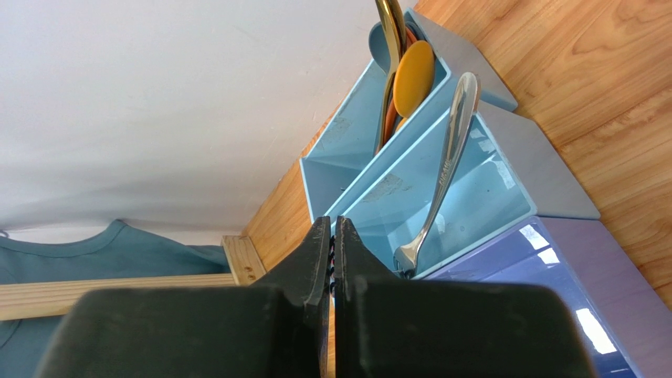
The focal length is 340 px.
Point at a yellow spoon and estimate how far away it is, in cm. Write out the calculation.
Position in the image: (413, 67)
Opposite edges: (404, 118), (423, 41)
Apparent size = √((423 - 404)² + (118 - 41)²) = 79 px
Physical size ≈ 4.4 cm
Distance from the camera = focal length · physical size / apparent size = 340 · 4.4 / 79 = 18.9 cm
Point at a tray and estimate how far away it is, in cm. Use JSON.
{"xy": [353, 164], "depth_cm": 35.4}
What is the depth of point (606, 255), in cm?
15.8
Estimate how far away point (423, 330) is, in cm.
3.1
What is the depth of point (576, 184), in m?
0.19
